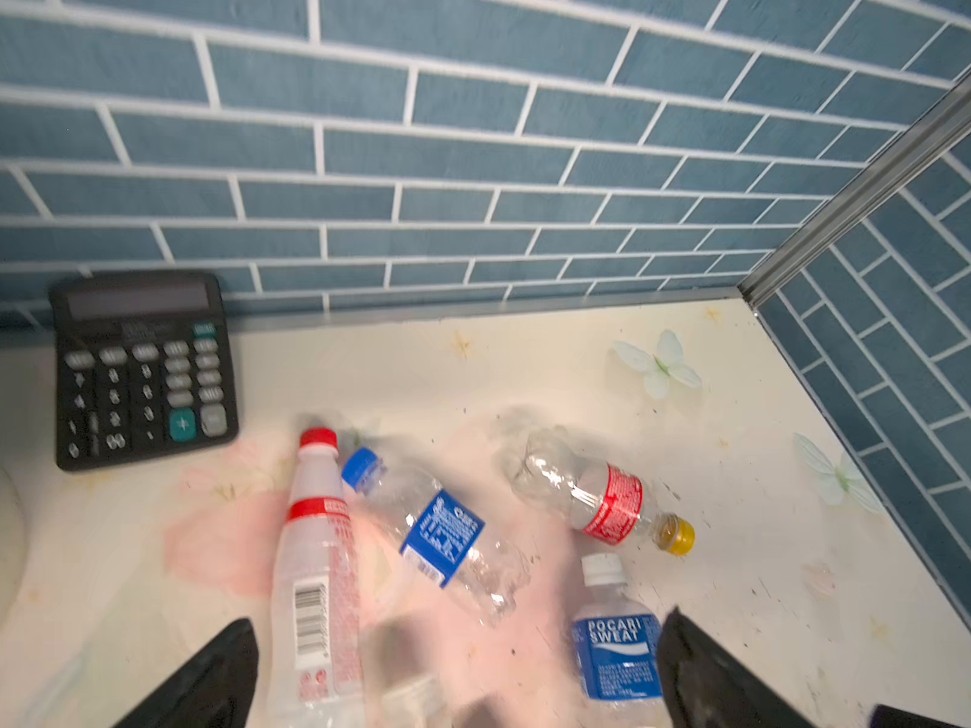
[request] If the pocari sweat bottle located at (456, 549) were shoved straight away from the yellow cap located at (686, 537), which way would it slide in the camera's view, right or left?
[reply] left
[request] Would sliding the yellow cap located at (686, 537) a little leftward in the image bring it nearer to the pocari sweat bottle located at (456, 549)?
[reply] yes
